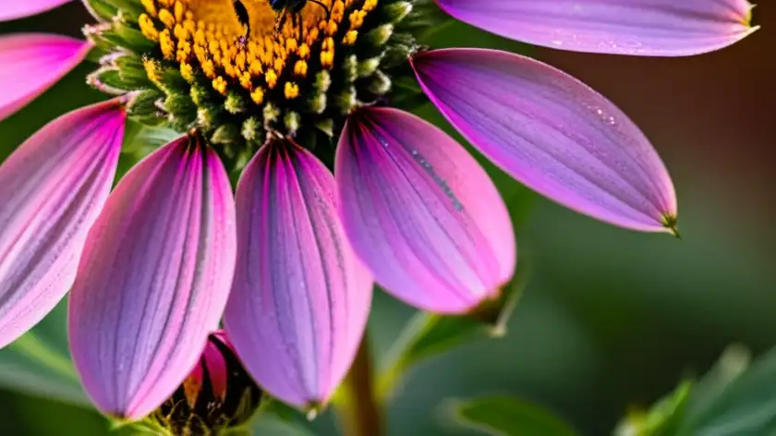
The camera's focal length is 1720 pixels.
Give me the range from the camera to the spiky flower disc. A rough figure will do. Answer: 0.16 m
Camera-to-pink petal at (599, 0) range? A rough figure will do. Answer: 0.16 m
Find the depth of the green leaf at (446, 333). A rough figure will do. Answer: 0.17 m
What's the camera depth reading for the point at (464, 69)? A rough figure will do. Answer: 0.16 m
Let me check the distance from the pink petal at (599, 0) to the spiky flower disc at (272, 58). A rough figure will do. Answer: 0.03 m
